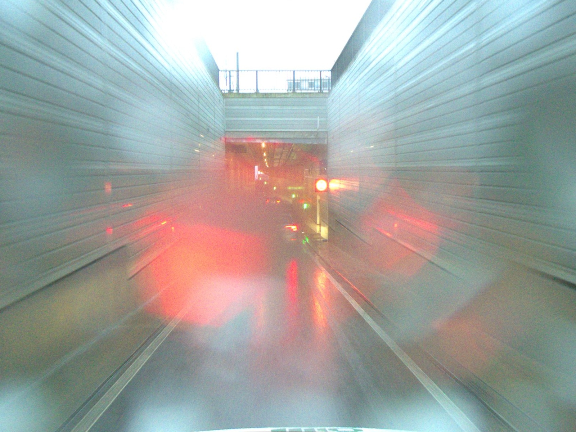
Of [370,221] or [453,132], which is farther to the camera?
[370,221]

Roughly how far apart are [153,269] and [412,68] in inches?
240

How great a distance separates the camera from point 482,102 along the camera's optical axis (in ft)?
24.5

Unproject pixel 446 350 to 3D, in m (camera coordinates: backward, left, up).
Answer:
(-7.00, -1.90, -1.54)

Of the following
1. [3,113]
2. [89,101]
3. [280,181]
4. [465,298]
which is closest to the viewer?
[3,113]

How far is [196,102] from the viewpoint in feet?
54.0

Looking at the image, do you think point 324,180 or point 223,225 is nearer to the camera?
point 223,225

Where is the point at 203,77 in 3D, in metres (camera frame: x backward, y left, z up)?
(-18.12, 2.63, 4.12)

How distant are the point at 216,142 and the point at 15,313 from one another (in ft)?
59.7

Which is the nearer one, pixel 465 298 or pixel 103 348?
pixel 103 348

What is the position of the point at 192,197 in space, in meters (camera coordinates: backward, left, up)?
(-15.59, 2.55, 0.48)

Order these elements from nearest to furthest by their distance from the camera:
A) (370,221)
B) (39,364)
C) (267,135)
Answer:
(39,364), (370,221), (267,135)

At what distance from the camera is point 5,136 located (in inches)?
178

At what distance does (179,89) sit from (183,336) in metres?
7.63

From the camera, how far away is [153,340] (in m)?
7.06

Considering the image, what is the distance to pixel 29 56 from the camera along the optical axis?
499cm

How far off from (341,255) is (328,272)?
15.9ft

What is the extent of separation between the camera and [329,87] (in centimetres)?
2737

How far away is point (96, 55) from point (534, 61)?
4.91 m

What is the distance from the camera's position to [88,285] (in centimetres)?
648

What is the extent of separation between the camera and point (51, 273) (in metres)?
5.46

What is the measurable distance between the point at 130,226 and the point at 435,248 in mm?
4960

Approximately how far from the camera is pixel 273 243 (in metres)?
21.2
